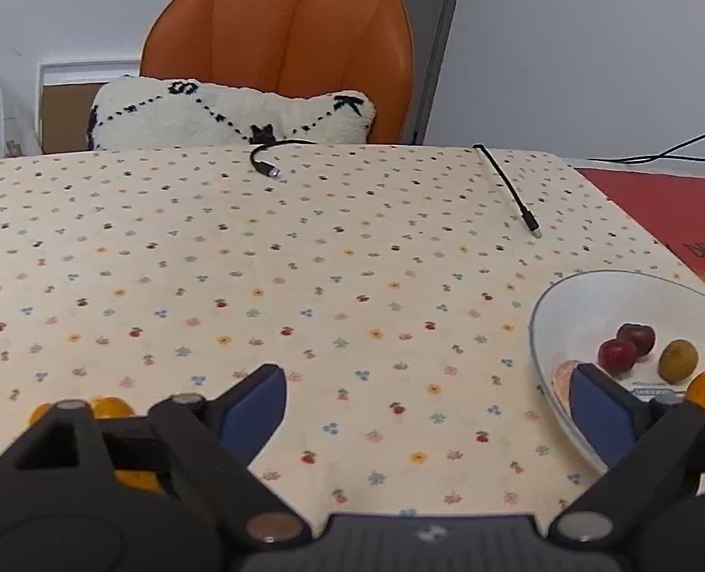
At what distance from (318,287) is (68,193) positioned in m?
0.24

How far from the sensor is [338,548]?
59 millimetres

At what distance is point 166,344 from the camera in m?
0.28

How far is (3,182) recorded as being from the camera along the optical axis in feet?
1.29

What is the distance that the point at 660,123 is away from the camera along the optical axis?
0.94 m

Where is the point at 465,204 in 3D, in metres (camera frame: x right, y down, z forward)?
(0.102, -0.074, 0.471)

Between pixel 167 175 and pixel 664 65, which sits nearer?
pixel 167 175

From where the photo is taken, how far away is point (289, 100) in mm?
832

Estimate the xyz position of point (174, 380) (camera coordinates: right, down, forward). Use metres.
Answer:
(-0.094, 0.050, 0.265)

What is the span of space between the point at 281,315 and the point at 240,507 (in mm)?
253

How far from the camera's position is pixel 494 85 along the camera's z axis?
1.50 metres

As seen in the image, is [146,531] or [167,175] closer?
[146,531]

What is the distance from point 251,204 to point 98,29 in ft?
4.55

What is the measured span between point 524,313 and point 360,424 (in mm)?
154

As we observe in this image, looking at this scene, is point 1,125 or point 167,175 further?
point 1,125

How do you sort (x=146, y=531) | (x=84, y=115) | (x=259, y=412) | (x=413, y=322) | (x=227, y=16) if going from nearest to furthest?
(x=146, y=531)
(x=259, y=412)
(x=413, y=322)
(x=227, y=16)
(x=84, y=115)

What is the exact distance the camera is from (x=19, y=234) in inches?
13.40

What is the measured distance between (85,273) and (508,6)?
1483mm

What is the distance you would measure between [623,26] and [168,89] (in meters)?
0.98

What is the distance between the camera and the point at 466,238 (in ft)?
1.37

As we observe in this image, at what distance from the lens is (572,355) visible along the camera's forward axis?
299mm

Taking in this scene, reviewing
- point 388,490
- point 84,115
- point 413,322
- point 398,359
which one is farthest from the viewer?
point 84,115

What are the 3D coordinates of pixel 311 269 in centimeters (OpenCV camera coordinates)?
(-2.8, -1.1, 36.1)
